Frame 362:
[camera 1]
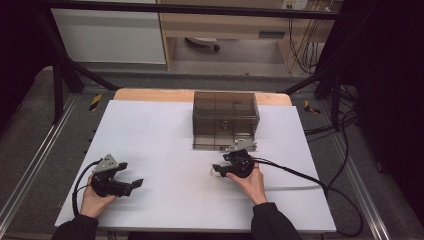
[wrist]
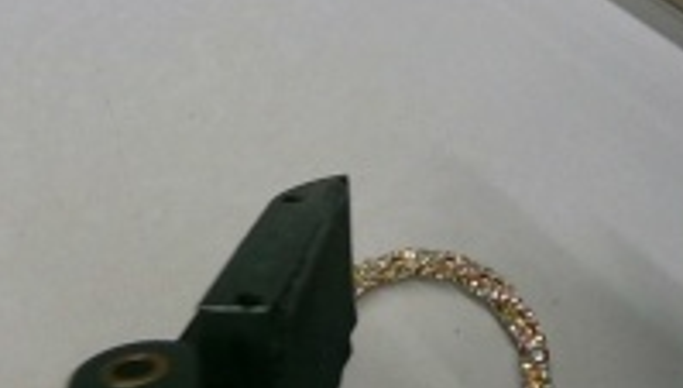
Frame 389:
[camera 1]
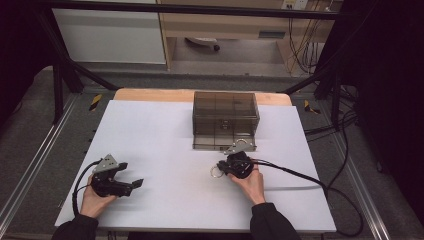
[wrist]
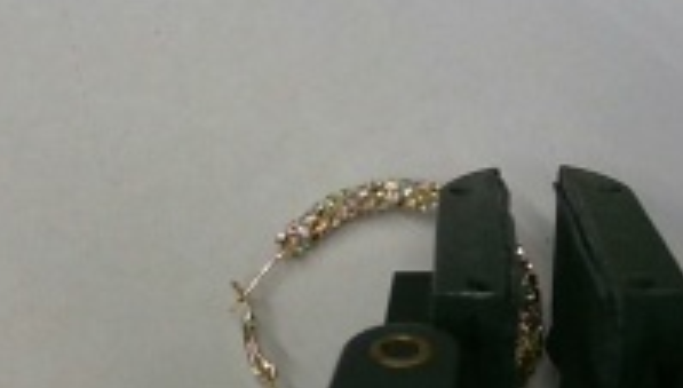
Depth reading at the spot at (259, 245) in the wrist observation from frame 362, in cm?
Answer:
Looks like 8.0 cm.
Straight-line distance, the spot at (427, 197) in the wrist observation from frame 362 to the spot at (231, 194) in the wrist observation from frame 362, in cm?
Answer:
The distance is about 3.8 cm.
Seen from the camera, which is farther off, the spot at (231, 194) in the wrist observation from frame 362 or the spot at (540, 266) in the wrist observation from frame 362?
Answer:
Probably the spot at (231, 194) in the wrist observation from frame 362.
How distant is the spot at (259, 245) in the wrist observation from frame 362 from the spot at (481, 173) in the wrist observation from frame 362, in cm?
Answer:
Roughly 6.6 cm.
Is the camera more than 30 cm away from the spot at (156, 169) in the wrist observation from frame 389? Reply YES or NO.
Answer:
NO
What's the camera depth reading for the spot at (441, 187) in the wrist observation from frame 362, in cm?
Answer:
Around 13.7 cm.
